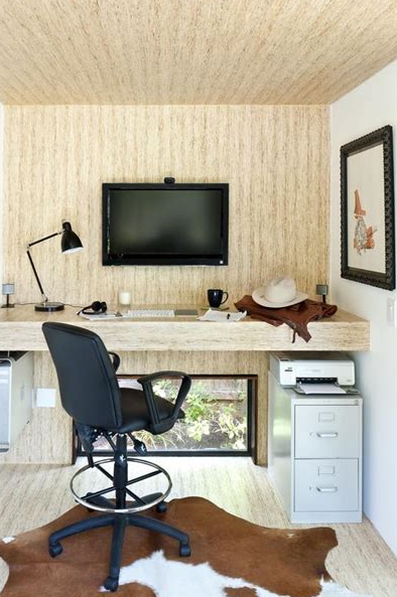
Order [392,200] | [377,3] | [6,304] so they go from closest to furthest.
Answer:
1. [377,3]
2. [392,200]
3. [6,304]

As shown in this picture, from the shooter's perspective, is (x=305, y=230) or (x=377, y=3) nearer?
(x=377, y=3)

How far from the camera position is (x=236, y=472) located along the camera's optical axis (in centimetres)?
383

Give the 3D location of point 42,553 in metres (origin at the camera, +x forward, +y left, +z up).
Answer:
(2.76, 0.73, -1.19)

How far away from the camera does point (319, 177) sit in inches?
156

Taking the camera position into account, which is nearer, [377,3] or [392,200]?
[377,3]

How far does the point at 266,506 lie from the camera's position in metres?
3.35

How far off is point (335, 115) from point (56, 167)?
71.3 inches

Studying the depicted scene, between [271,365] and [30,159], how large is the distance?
2045 millimetres

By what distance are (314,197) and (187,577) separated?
8.13 feet

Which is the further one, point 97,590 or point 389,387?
point 389,387

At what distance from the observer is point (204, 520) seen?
3.10 metres

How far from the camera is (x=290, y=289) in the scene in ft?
11.4

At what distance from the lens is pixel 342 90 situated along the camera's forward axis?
11.5ft

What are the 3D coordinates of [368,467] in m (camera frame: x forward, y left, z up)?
(3.26, -0.92, -0.92)

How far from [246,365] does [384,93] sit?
1.87 m

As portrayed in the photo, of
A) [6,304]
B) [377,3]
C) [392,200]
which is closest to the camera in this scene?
[377,3]

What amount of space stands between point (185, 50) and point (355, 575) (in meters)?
2.50

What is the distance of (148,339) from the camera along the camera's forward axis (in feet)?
10.9

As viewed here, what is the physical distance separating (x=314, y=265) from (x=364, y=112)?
106cm

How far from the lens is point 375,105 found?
315 centimetres

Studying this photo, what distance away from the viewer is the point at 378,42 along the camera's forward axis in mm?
2635

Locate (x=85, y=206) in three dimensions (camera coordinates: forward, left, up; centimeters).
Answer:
(393, 74, 60)
